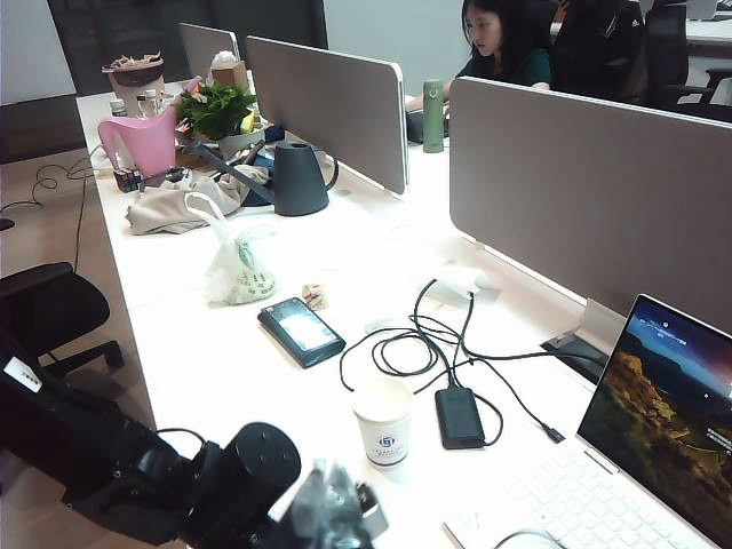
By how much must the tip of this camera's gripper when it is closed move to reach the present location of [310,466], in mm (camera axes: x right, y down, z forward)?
(-69, 206, 559)

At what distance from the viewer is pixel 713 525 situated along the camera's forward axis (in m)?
0.521

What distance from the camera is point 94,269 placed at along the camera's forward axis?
105.56 inches

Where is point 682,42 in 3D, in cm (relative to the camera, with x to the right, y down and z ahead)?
(164.8, -122.4, 277.2)

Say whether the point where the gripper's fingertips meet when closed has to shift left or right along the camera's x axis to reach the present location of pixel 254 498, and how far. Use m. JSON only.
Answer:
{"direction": "left", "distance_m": 0.080}

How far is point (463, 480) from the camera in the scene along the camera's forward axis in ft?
2.034

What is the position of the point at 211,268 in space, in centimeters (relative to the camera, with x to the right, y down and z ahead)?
(-30.8, -0.9, 99.3)

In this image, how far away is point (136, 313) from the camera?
1000 millimetres

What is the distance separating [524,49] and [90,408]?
194.4cm

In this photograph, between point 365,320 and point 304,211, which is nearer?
point 365,320

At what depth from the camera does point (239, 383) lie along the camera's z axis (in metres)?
0.801

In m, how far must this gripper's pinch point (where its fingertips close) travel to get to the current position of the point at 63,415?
0.356

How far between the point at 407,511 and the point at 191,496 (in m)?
0.276

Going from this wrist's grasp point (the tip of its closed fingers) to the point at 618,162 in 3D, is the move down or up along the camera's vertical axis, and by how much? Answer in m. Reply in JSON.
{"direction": "up", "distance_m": 0.192}

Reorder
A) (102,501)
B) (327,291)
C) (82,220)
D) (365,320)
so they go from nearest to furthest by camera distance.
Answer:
(102,501), (365,320), (327,291), (82,220)

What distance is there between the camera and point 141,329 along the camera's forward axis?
0.951m

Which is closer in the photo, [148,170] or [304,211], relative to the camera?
[304,211]

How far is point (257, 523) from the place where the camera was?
41.6 cm

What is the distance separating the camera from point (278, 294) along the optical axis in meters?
1.020

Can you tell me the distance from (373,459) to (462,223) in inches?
25.12

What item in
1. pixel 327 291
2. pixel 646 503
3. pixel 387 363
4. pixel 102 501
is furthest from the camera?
pixel 327 291

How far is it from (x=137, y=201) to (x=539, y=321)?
103.1cm

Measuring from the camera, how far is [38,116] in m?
3.840

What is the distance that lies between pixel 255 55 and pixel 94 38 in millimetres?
2208

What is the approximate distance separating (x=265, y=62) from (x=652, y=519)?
1850mm

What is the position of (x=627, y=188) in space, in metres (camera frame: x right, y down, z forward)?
(0.358, -0.119, 0.735)

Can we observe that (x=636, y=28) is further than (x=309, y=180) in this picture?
Yes
